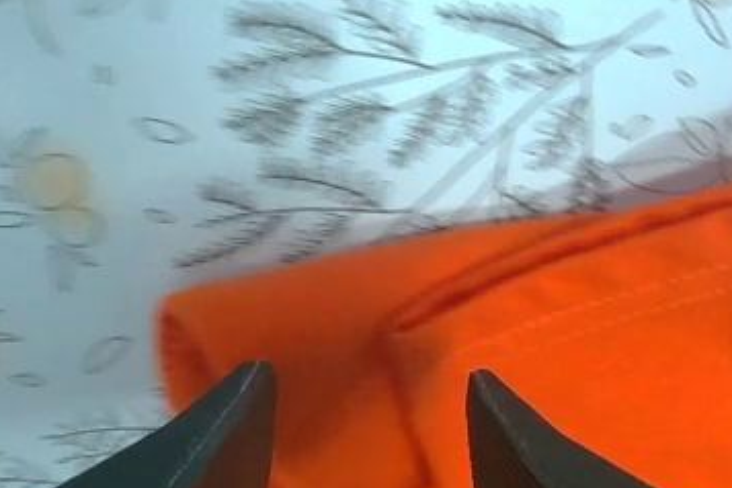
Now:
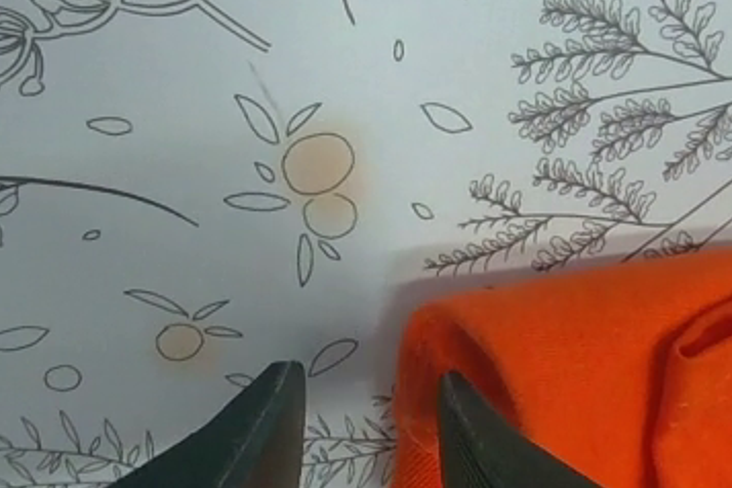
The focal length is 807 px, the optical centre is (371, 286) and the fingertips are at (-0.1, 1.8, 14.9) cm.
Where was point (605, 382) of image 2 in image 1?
[329, 362]
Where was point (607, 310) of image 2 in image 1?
[325, 295]
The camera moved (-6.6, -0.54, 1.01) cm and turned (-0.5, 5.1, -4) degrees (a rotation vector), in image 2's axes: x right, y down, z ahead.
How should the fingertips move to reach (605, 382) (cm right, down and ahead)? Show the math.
Match in image 1: (329, 362)
Lens distortion: small
With the camera's turn undone = (329, 362) rotated by (0.5, -5.1, 4) degrees = (252, 350)
Shift in x = 252 − 605 = -353 px
Pixels from centre = 252 − 371 = -119 px
Depth = (focal length × move right − pixels from centre × move ahead) ÷ shift = (807 × (-6.6) − (-119) × 1.01) ÷ (-353) = (-5326.2 − (-120.19)) ÷ (-353) = -5206.01 ÷ (-353) = 14.7 cm
Right of the camera = (x − centre x) × depth ÷ focal length = (605 − 371) × 14.7 ÷ 807 = 4.3 cm
Down from the camera = (y − centre y) × depth ÷ focal length = (382 − 286) × 14.7 ÷ 807 = 1.7 cm
Offset = (right, down, depth) − fingertips = (4.3, 1.7, 14.7) − (-0.1, 1.8, 14.9) = (4.4, -0.1, -0.2) cm
Between the fingers? maybe
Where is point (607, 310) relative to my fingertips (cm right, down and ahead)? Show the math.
Match in image 1: (325, 295)
Lens distortion: small
With the camera's turn undone = (325, 295) rotated by (0.5, -5.1, 4) degrees = (252, 282)
Shift in x = 252 − 607 = -355 px
Pixels from centre = 252 − 371 = -119 px
Depth = (focal length × move right − pixels from centre × move ahead) ÷ shift = (807 × (-6.6) − (-119) × 1.01) ÷ (-355) = (-5326.2 − (-120.19)) ÷ (-355) = -5206.01 ÷ (-355) = 14.7 cm
Right of the camera = (x − centre x) × depth ÷ focal length = (607 − 371) × 14.7 ÷ 807 = 4.3 cm
Down from the camera = (y − centre y) × depth ÷ focal length = (310 − 286) × 14.7 ÷ 807 = 0.4 cm
Offset = (right, down, depth) − fingertips = (4.3, 0.4, 14.7) − (-0.1, 1.8, 14.9) = (4.4, -1.4, -0.2) cm
Between the fingers? maybe
